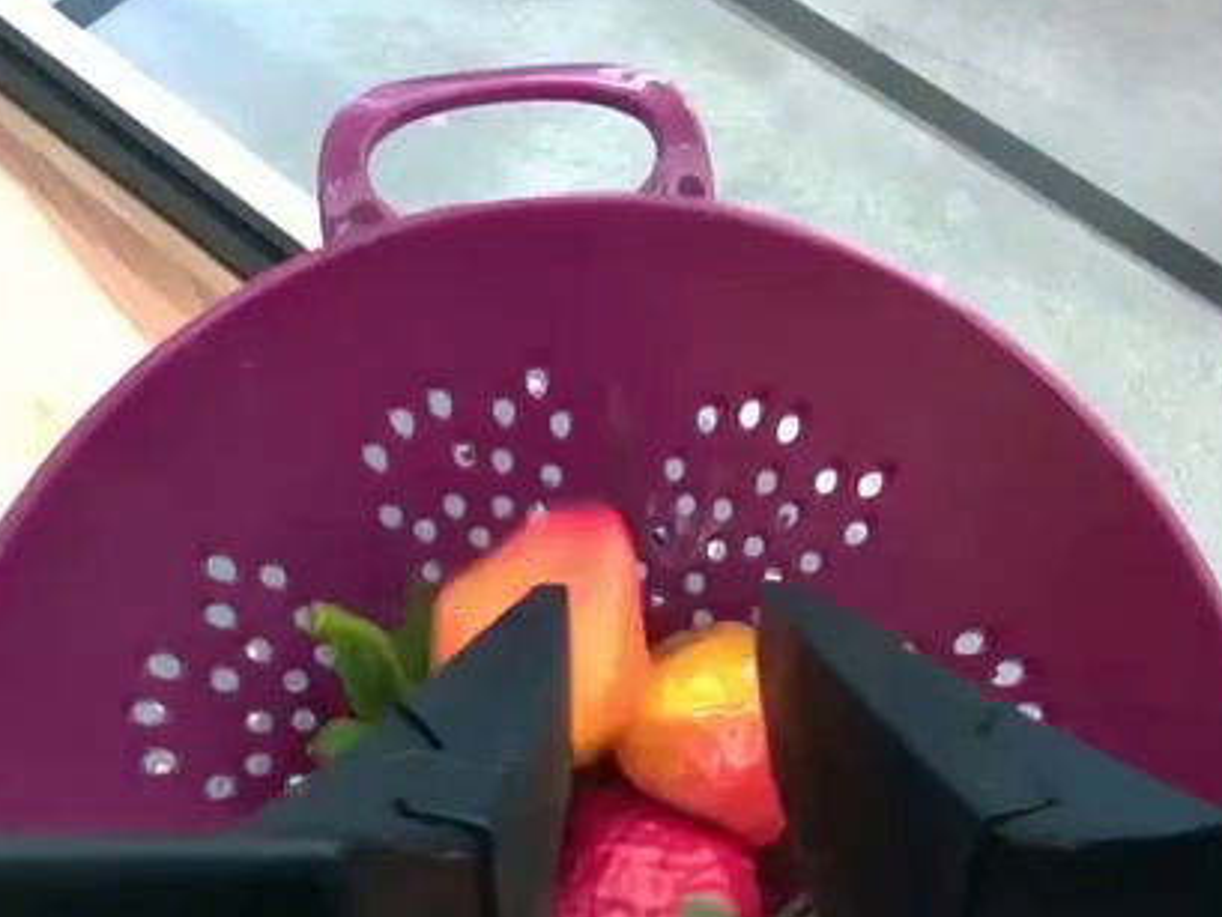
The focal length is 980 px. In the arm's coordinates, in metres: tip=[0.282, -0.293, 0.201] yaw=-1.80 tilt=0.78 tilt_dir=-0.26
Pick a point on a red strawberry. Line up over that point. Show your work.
Red strawberry: pixel (643, 879)
Spot straight below the gripper: (656, 697)
Offset right in the picture ≈ -0.002 m
Offset up in the picture ≈ -0.025 m
Picture right, in the arm's axes = (cos(yaw), sin(yaw)) = (cos(-1.80), sin(-1.80)) = (-0.227, -0.974)
Picture up, in the arm's axes = (-sin(yaw), cos(yaw)) = (0.974, -0.227)
Move = offset right × picture right + offset up × picture up = -0.002 × (-0.227, -0.974) + (-0.025) × (0.974, -0.227) = (-0.024, 0.008) m
Target = tip + move = (0.282, -0.293) + (-0.024, 0.008) = (0.258, -0.285) m
Distance to move = √((-0.024)² + 0.008²) = 0.025 m
Lined up before moving (within 0.02 m)? 0.025 ≥ 0.02, so no
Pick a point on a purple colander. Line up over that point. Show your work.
Purple colander: pixel (1077, 536)
Spot straight below the gripper: (656, 697)
Offset right in the picture ≈ 0.055 m
Offset up in the picture ≈ 0.017 m
Picture right, in the arm's axes = (cos(yaw), sin(yaw)) = (cos(-1.80), sin(-1.80)) = (-0.227, -0.974)
Picture up, in the arm's axes = (-sin(yaw), cos(yaw)) = (0.974, -0.227)
Move = offset right × picture right + offset up × picture up = 0.055 × (-0.227, -0.974) + 0.017 × (0.974, -0.227) = (0.004, -0.057) m
Target = tip + move = (0.282, -0.293) + (0.004, -0.057) = (0.286, -0.350) m
Distance to move = √(0.004² + (-0.057)²) = 0.057 m
Lined up before moving (within 0.02 m)? 0.057 ≥ 0.02, so no
